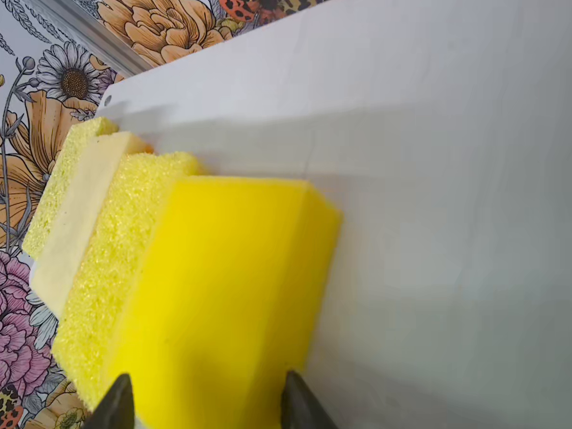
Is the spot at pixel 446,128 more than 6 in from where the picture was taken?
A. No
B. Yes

A

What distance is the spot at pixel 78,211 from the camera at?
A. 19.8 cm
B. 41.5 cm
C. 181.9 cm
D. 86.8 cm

A

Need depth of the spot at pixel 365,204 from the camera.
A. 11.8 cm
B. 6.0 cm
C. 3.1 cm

A

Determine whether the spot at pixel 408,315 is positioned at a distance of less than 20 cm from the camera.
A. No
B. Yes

B

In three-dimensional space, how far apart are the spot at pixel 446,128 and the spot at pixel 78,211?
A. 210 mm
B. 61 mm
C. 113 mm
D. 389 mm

A

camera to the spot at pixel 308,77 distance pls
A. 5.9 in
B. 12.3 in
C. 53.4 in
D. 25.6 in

A

